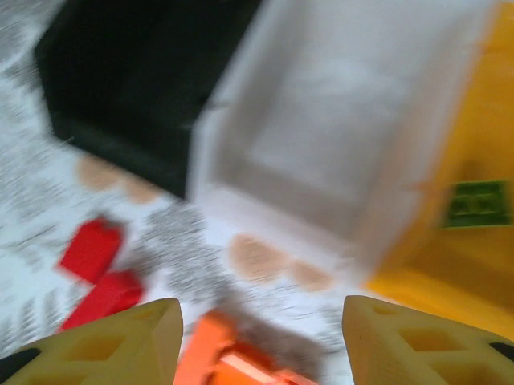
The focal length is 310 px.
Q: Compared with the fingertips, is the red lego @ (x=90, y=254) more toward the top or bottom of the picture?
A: Top.
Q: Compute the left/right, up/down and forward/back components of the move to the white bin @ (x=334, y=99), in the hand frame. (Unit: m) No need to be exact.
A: right by 0.06, up by 0.03, forward by 0.19
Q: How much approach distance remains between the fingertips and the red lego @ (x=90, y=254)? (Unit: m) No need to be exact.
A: 0.12
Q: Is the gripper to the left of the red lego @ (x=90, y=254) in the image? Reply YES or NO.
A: NO.
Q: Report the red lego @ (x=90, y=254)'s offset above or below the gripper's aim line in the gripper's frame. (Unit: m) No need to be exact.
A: down by 0.06
